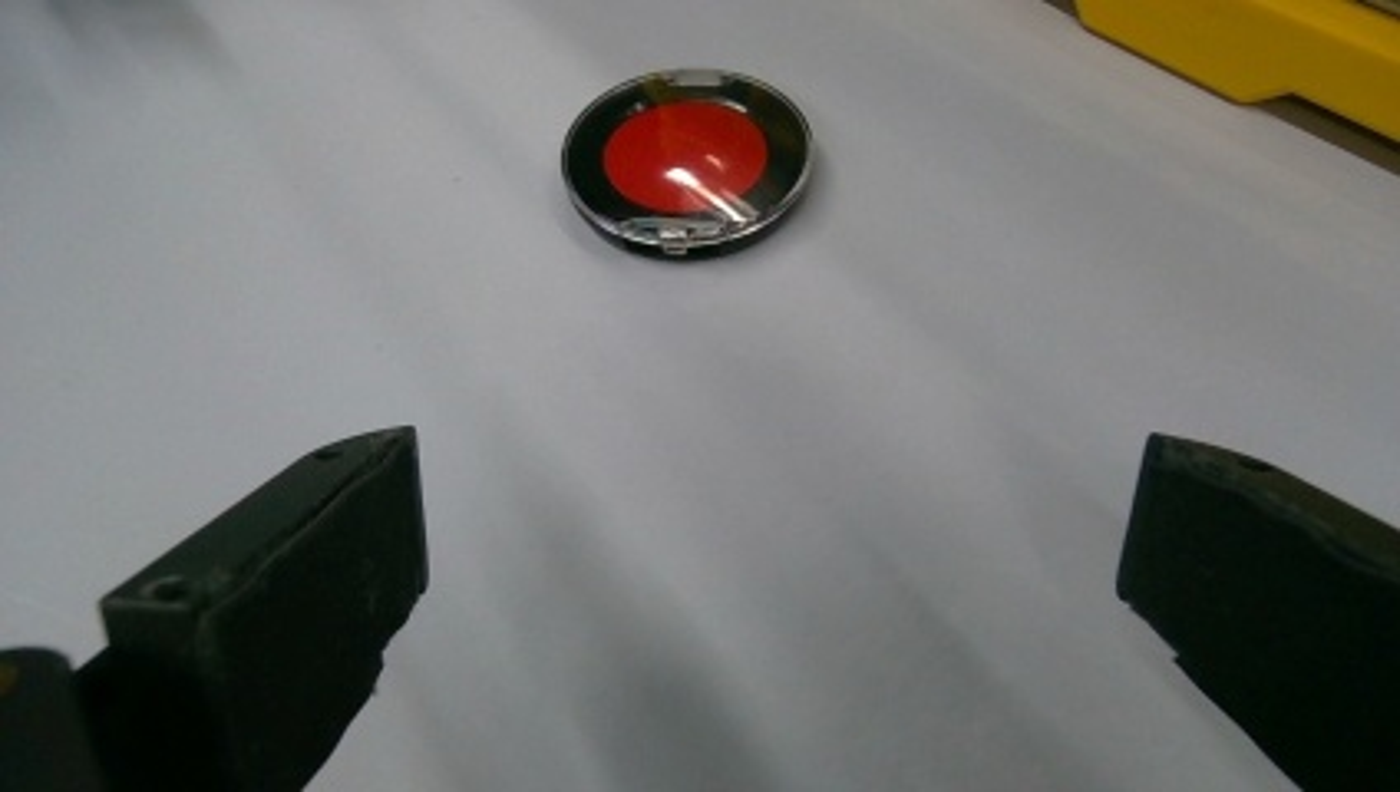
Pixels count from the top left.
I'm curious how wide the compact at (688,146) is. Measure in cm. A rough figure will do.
Looks like 6 cm.

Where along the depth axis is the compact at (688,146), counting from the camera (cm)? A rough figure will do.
It's about 18 cm away.

